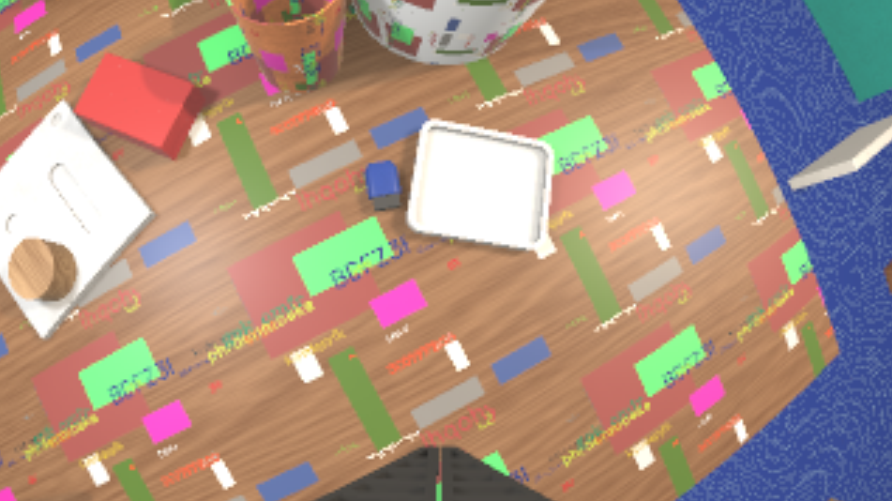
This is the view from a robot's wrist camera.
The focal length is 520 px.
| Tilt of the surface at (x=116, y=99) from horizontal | 0° |
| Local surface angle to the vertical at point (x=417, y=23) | 6° |
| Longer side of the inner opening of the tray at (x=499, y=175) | 10 cm |
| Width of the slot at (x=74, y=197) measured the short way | 2 cm |
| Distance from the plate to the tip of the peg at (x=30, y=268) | 4 cm |
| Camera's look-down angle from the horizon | 78° |
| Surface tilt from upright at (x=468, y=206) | 90° |
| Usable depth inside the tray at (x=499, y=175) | 1 cm |
